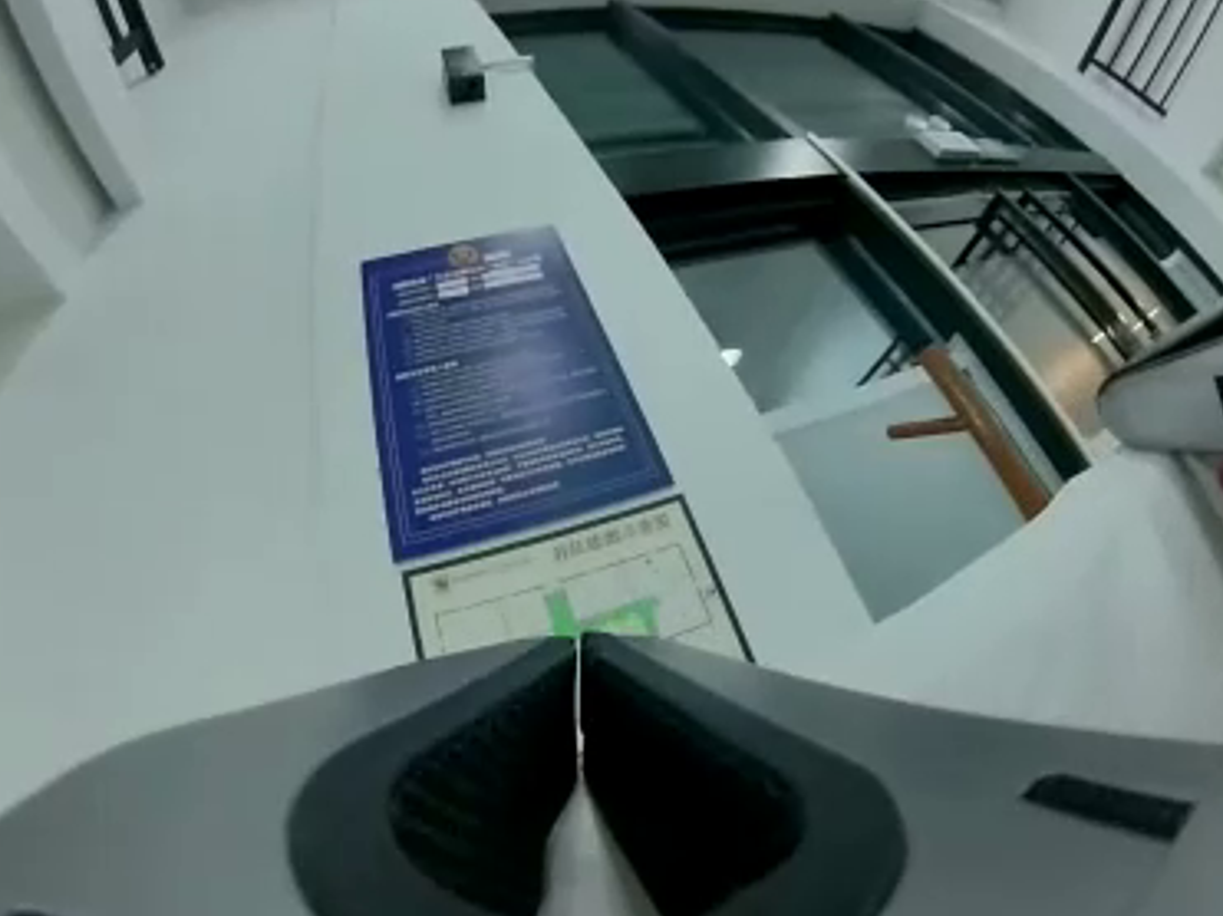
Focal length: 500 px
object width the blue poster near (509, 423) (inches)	11.5
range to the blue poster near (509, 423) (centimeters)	55.4
